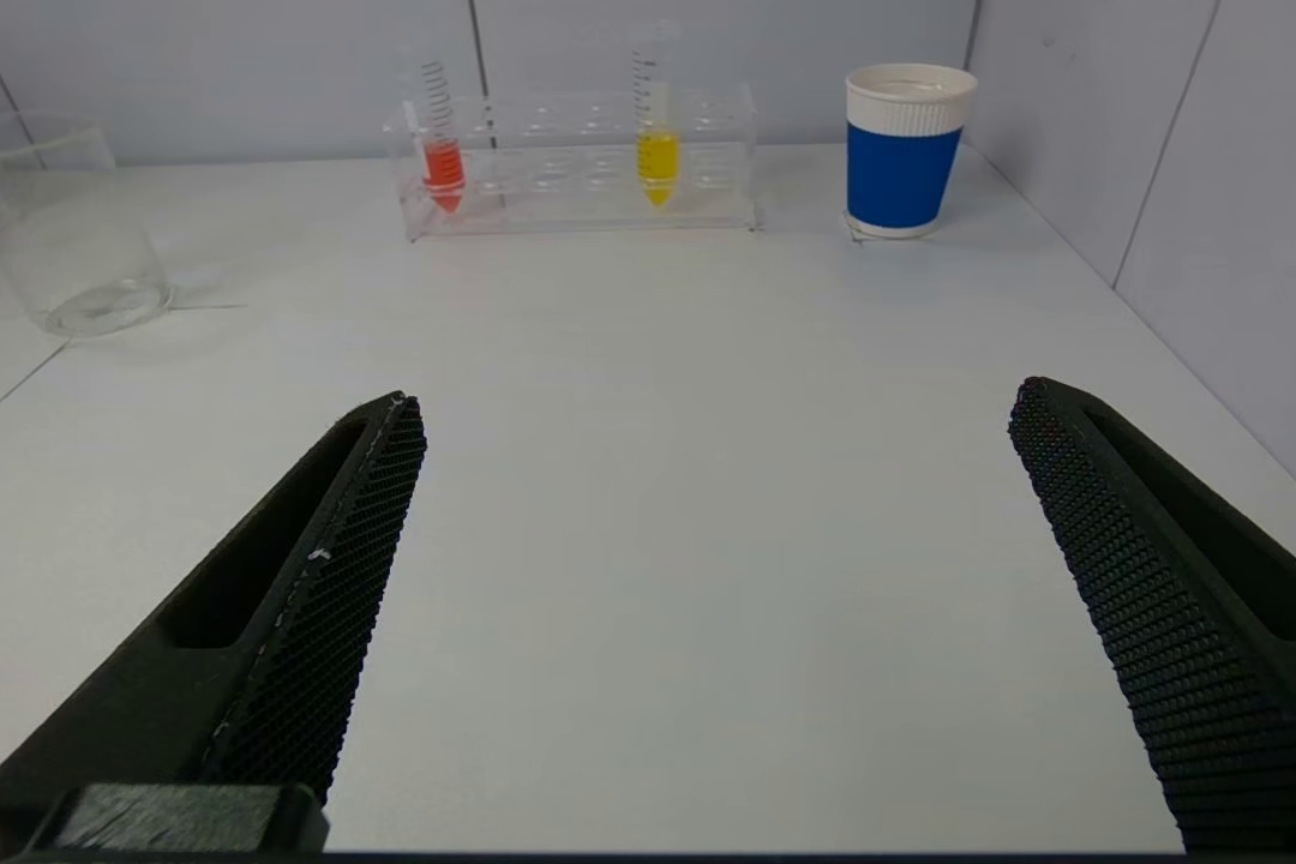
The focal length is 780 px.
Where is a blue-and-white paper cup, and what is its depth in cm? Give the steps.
Pixel: (910, 97)
Edges: (911, 64), (911, 237)
Size in the image = 237 - 64 = 173 px
Real size ≈ 10.8 cm
Depth = focal length * real size / size in the image = 780 * 10.8 / 173 = 48.7 cm
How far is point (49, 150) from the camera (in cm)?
38.7
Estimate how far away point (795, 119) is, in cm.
66.4
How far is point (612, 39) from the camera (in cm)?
62.5
